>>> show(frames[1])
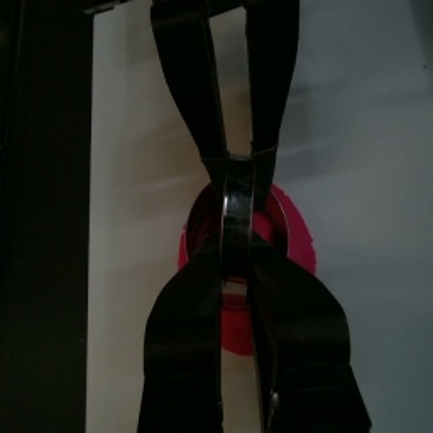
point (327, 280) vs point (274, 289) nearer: Point (274, 289).
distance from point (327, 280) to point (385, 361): 45 mm.
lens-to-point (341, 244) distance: 160 mm.
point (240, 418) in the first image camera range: 156 mm.
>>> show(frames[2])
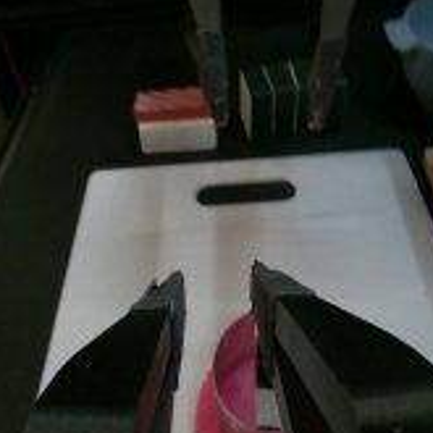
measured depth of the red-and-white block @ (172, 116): 376 mm.
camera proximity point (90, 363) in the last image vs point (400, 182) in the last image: Point (90, 363) in the last image.
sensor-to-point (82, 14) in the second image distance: 563 mm.
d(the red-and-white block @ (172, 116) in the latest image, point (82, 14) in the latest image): 274 mm.
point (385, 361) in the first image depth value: 148 mm.
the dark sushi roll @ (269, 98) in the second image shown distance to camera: 371 mm.
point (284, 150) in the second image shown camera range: 384 mm.
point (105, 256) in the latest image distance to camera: 320 mm.
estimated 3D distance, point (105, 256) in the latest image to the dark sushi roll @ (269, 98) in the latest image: 175 mm.
